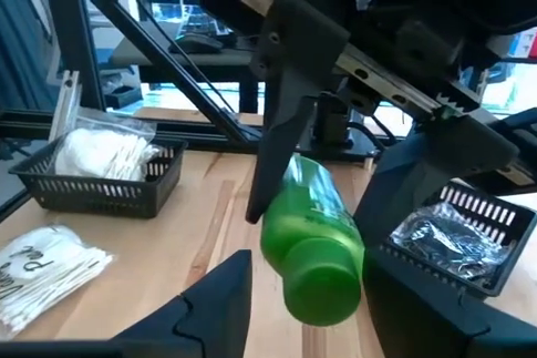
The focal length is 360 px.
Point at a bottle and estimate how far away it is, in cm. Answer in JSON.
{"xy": [310, 237], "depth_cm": 11.0}
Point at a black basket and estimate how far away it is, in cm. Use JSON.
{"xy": [76, 194], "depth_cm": 37.1}
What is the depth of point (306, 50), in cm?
12.8
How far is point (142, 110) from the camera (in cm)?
67.8
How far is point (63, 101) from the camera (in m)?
0.485
